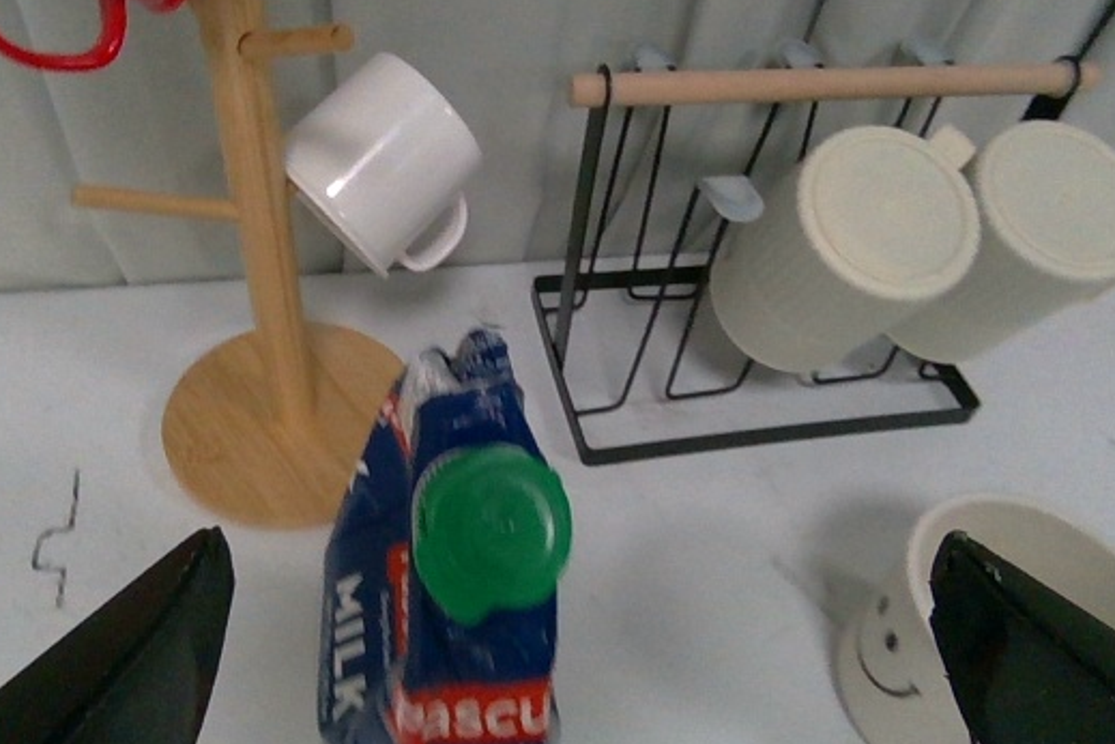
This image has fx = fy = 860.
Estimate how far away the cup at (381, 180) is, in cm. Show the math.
True size ≈ 6.7 cm
Opposite edges: (331, 231), (451, 111)
Size in pixels = √((451 - 331)² + (231 - 111)²) = 170 px
Depth = focal length × true size / size in pixels = 860 × 6.7 / 170 = 33.9 cm
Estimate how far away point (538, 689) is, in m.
0.18
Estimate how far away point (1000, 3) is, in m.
0.41
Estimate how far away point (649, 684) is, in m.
0.35
